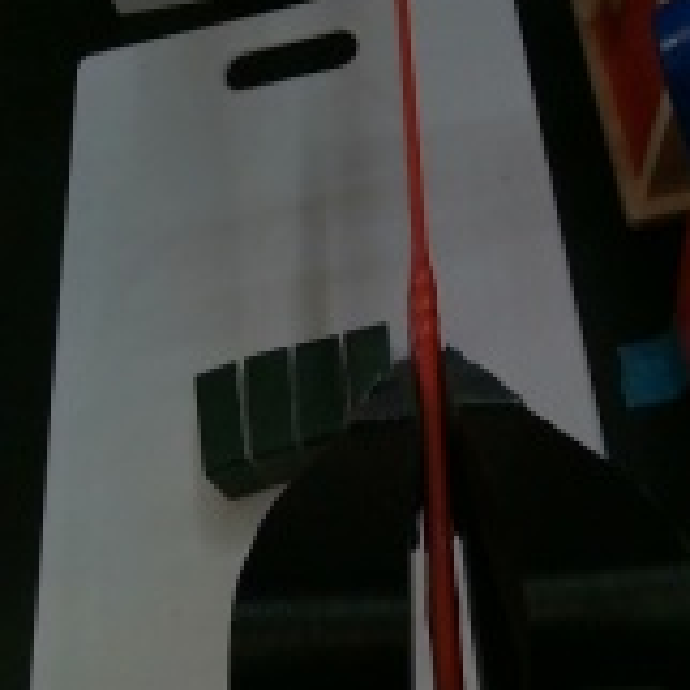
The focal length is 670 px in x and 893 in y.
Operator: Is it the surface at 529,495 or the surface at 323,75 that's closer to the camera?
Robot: The surface at 529,495 is nearer.
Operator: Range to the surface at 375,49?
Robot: It's about 40.4 centimetres away.
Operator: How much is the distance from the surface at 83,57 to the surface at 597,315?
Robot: I get 34.7 centimetres.
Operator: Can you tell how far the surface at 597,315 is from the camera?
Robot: Roughly 32.6 centimetres.
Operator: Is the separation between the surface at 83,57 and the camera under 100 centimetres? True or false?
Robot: True
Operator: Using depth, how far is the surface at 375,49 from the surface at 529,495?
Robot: I'd say 35.0 centimetres.
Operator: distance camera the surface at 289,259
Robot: About 36.9 centimetres.
